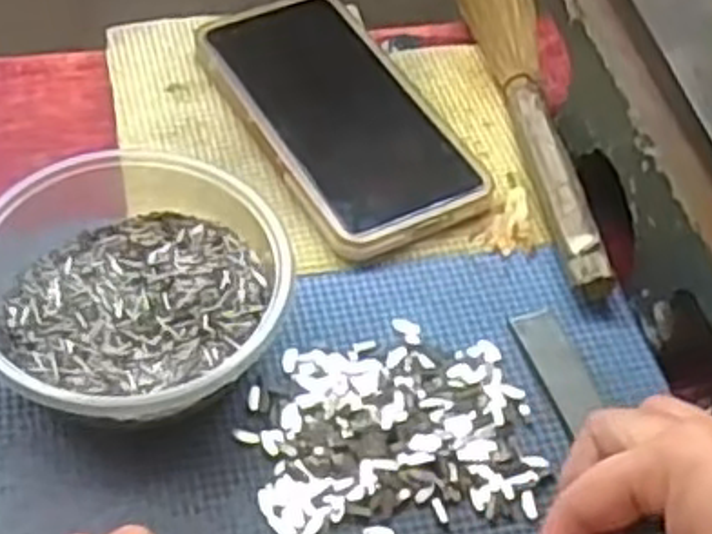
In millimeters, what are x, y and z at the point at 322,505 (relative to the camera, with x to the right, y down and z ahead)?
(-12, 82, 354)

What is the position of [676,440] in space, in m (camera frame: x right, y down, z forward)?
(0.093, 0.050, 0.304)

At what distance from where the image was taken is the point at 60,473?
36.0 centimetres

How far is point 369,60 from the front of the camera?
50.1cm

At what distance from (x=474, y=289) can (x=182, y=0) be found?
0.365m

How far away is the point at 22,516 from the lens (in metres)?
0.349

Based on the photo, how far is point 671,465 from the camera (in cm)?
30.2

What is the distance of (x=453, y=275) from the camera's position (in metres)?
0.434

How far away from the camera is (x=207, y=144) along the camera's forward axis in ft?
1.546

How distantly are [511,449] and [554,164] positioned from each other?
0.139 meters

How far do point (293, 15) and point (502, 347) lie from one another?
0.210 metres

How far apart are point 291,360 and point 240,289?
0.038 metres

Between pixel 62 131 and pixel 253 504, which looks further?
pixel 62 131

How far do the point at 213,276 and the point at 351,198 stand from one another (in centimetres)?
8.5

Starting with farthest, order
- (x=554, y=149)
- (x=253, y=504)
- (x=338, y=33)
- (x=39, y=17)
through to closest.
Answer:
1. (x=39, y=17)
2. (x=338, y=33)
3. (x=554, y=149)
4. (x=253, y=504)

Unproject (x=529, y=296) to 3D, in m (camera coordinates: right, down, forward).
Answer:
(0.070, 0.012, 0.427)

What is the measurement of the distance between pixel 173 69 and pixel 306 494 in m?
0.238

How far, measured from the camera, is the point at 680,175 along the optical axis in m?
0.387

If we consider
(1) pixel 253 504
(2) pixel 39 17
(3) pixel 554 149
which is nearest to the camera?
(1) pixel 253 504

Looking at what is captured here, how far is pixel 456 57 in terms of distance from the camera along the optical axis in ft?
1.726

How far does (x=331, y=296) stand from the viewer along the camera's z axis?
41.9 cm

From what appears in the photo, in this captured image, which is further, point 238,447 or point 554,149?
point 554,149

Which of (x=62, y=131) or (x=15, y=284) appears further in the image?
(x=62, y=131)
